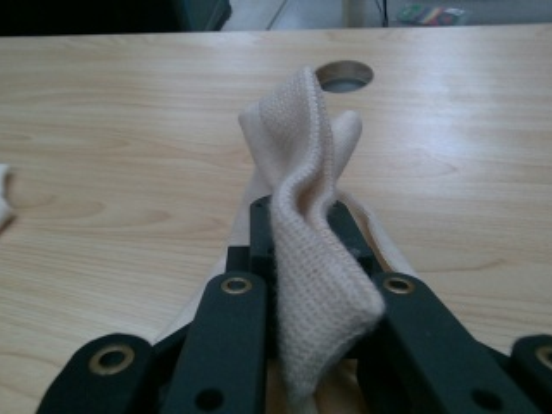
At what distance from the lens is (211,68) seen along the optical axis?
0.344 meters

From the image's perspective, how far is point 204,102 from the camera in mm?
307

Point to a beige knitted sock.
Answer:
(313, 259)

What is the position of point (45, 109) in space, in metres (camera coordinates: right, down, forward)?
(-0.213, -0.090, 0.338)

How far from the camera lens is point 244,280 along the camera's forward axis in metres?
0.075

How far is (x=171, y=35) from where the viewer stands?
40.7 cm

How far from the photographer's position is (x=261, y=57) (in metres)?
0.343

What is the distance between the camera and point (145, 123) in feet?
0.981

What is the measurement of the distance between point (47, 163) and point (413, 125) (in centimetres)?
26.9

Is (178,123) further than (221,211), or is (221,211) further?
(178,123)

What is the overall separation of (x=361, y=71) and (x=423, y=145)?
0.321ft

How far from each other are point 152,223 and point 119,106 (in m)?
0.150

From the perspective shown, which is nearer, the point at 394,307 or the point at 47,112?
the point at 394,307

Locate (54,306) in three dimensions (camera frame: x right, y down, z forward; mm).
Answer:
(-119, 53, 196)

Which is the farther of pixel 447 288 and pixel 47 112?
pixel 47 112

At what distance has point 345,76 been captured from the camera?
29.8cm

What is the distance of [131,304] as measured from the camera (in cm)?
19.1

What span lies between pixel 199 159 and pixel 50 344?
0.141 meters
